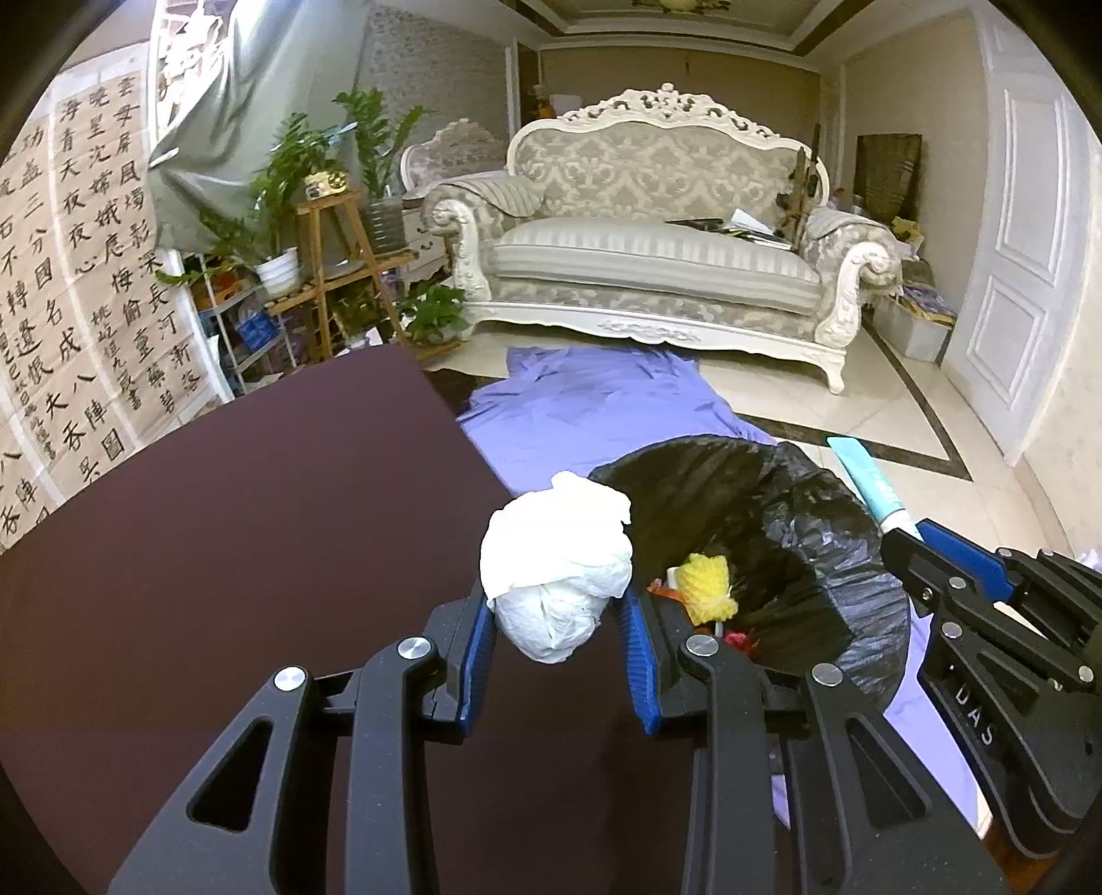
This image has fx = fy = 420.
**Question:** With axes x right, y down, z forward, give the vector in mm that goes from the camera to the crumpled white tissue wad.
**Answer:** (0, 22, 95)

